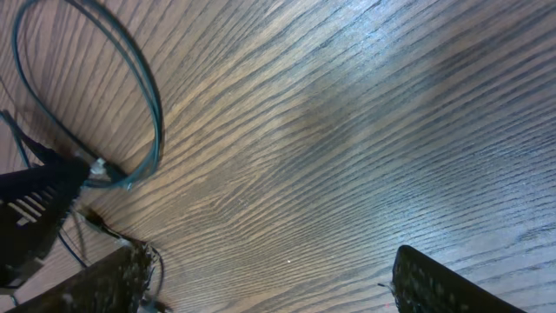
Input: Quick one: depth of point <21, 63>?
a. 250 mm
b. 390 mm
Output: a
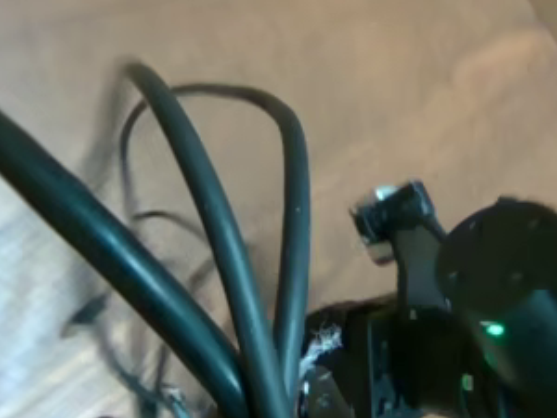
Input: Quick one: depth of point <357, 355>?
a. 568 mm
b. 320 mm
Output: b
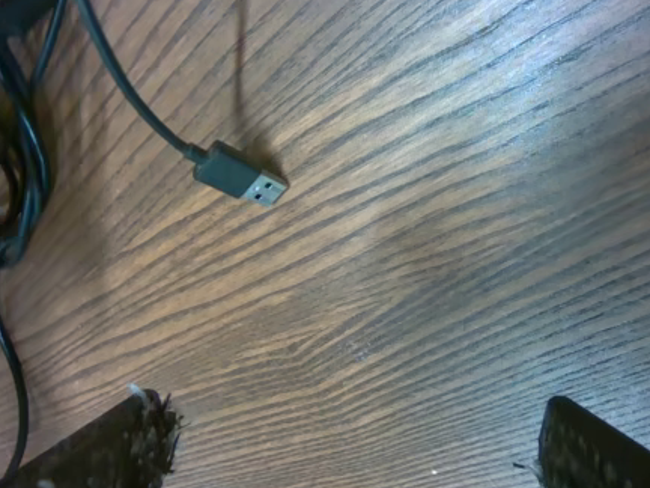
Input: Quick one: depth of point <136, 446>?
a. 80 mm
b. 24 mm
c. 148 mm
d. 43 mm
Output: a
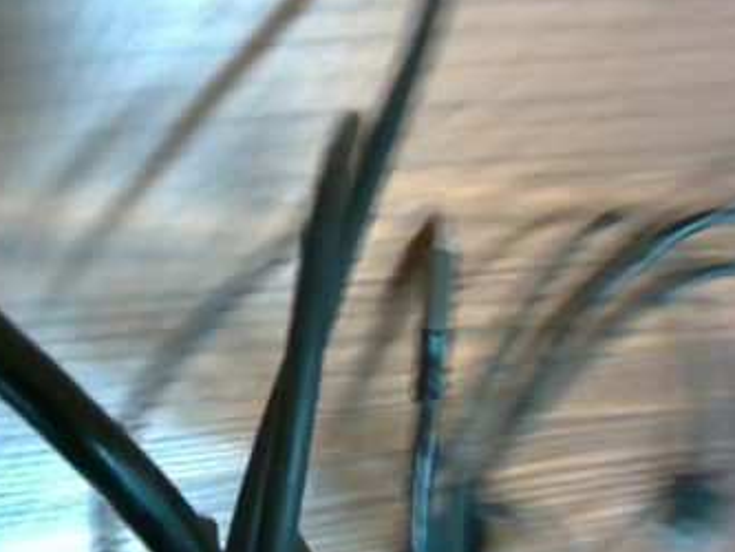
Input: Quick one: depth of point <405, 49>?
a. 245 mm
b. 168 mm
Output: b
